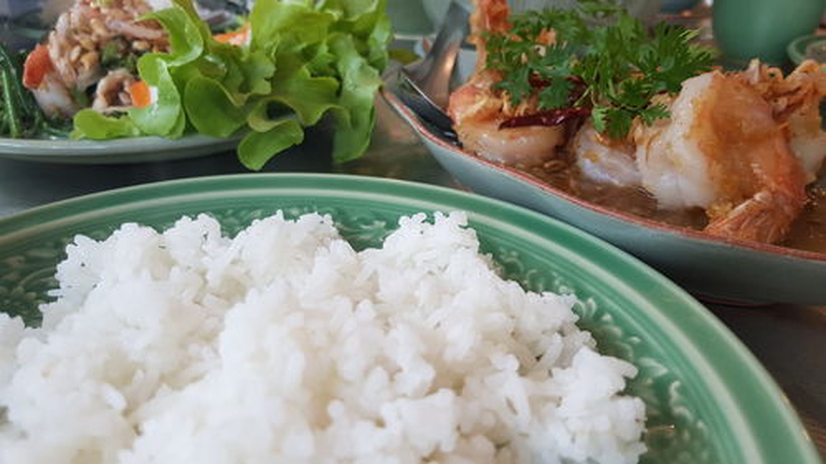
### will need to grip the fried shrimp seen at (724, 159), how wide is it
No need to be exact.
It's about 5 centimetres across.

